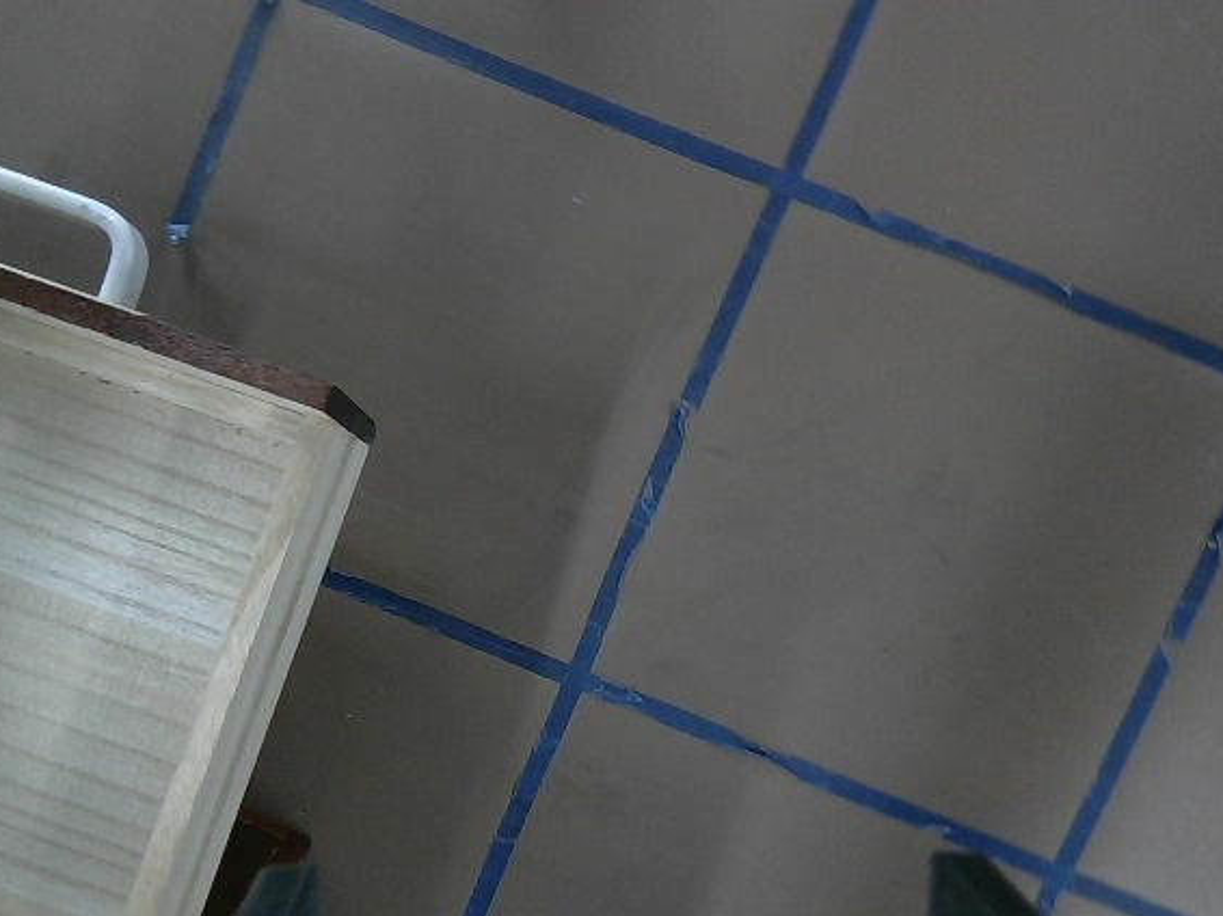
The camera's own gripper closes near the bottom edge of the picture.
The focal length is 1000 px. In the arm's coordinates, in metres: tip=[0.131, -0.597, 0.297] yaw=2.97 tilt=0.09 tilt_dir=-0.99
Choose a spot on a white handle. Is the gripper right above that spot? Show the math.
White handle: at (128, 268)
Spot straight below the gripper: (611, 627)
Offset right in the picture ≈ -0.157 m
Offset up in the picture ≈ 0.138 m
Picture right, in the arm's axes = (cos(yaw), sin(yaw)) = (cos(2.97), sin(2.97)) = (-0.985, 0.171)
Picture up, in the arm's axes = (-sin(yaw), cos(yaw)) = (-0.171, -0.985)
Move = offset right · picture right + offset up · picture up = -0.157 · (-0.985, 0.171) + 0.138 · (-0.171, -0.985) = (0.131, -0.163) m
Goal = tip + move = (0.131, -0.597) + (0.131, -0.163) = (0.262, -0.760) m
Length of the move = √(0.131² + (-0.163)²) = 0.209 m
Lined up (within 0.02 m)? 0.209 ≥ 0.02, so no
